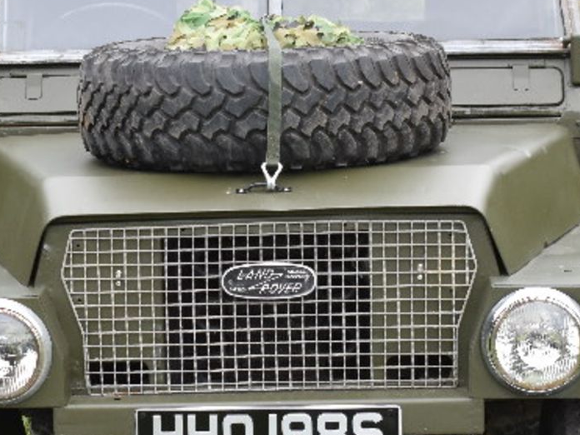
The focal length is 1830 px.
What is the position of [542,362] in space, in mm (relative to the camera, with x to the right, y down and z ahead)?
(573, 332, 4214)

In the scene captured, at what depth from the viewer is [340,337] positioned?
14.2 ft

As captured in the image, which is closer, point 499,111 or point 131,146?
point 131,146

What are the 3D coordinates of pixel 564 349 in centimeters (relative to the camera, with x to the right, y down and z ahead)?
(62, 30, 422)

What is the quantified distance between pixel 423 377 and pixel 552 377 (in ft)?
1.00

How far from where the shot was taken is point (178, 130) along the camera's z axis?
4.44 m

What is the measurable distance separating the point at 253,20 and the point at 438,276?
0.96 meters

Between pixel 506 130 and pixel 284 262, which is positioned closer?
pixel 284 262

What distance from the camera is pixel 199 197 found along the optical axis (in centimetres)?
433

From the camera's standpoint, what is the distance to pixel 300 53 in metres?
4.49

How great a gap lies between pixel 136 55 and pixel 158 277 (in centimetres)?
61

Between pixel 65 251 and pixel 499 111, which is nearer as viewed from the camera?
pixel 65 251

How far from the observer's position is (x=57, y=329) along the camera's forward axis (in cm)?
428

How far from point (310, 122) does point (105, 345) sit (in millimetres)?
731

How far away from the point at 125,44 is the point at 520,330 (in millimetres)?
1446

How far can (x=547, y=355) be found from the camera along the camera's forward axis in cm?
421

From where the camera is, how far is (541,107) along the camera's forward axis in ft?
17.8

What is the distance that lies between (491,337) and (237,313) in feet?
1.94

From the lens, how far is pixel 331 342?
432cm

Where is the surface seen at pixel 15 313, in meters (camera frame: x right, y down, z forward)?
(-0.64, 0.22, 4.21)

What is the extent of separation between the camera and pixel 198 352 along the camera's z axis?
4332 mm
